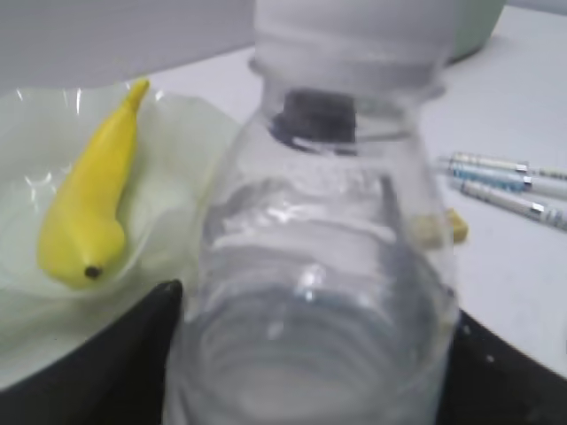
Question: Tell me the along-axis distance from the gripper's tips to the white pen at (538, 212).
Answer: In the gripper's forward direction, the gap from the tips to the white pen at (538, 212) measures 15.0 cm.

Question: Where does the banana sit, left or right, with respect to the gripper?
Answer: With respect to the fingers, the banana is located on the left.

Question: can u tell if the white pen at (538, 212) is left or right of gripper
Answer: To grasp the white pen at (538, 212), the jaws have to slide right.

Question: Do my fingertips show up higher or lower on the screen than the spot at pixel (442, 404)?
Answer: The fingertips are higher in the 2D image.

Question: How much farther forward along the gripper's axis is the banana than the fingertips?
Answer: Counting only the direction the gripper points, the banana is ahead of the jaw tips by 5.3 cm.

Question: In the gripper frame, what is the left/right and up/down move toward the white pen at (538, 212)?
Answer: The alignment correction needed for the white pen at (538, 212) in the gripper's frame is 15.3 cm right and 3.0 cm down.

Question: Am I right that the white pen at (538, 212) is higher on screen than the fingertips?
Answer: Yes.

